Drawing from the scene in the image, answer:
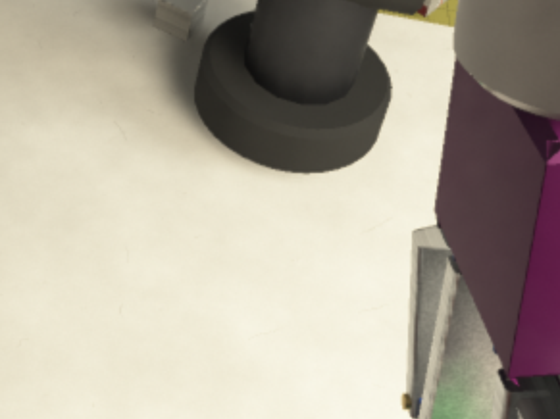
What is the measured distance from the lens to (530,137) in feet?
0.889

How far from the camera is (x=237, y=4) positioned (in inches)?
35.85

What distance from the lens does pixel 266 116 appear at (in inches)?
31.17

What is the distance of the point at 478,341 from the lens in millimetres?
350

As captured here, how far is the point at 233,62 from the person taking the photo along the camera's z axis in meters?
0.817

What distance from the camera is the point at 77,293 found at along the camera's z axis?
72.7 cm

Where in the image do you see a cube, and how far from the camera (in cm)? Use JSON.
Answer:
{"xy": [179, 10], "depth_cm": 86.1}

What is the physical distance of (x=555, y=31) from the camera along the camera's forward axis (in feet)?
0.849
